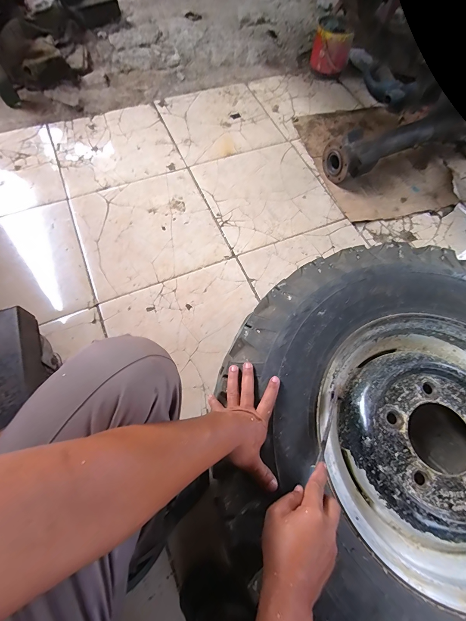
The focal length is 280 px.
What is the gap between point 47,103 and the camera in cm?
102.4

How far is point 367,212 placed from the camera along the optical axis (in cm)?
90.4

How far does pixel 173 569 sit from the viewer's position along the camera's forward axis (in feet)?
1.650

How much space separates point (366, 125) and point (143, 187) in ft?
2.992

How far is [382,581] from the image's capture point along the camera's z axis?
369 millimetres

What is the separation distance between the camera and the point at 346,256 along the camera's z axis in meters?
0.587

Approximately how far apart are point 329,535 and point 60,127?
1.364 meters

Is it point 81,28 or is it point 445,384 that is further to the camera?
point 81,28

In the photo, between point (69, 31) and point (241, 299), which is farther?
point (69, 31)

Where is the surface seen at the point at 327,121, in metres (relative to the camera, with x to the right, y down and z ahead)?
(0.375, -0.747, 1.087)

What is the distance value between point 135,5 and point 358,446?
7.180 ft

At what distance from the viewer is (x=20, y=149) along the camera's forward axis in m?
0.941

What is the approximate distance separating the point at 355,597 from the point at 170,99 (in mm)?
1478

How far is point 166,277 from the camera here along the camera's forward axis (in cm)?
76.6

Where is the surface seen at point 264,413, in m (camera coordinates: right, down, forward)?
(0.048, 0.157, 0.419)

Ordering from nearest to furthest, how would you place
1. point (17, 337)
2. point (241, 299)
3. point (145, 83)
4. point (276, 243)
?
1. point (17, 337)
2. point (241, 299)
3. point (276, 243)
4. point (145, 83)

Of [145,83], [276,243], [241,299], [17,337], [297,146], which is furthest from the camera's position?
[145,83]

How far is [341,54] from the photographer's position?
1.158m

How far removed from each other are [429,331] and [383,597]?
439 millimetres

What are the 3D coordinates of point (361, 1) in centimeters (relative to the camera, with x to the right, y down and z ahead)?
(27.9, -67.3, 60.0)

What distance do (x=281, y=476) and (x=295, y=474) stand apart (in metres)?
0.022

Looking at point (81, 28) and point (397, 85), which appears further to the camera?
point (81, 28)

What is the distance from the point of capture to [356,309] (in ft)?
1.719
